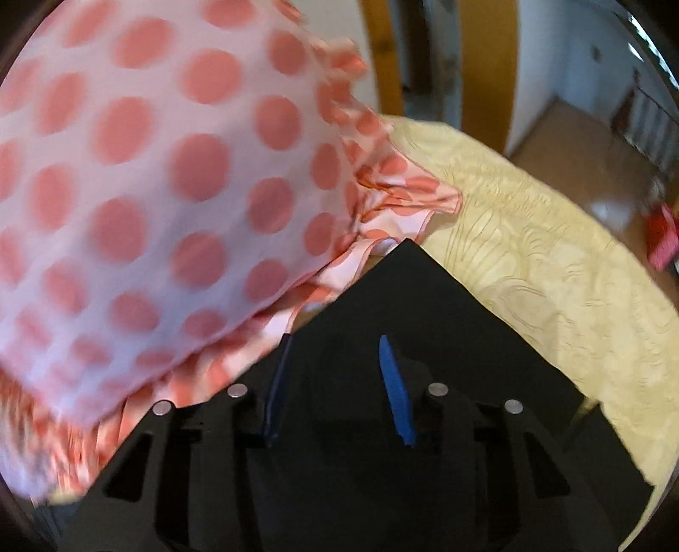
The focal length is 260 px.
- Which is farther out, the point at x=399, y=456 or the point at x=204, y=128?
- the point at x=399, y=456
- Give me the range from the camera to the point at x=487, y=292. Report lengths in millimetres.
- roughly 150 millimeters
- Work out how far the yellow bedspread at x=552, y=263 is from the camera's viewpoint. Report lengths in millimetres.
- roughly 145 millimeters
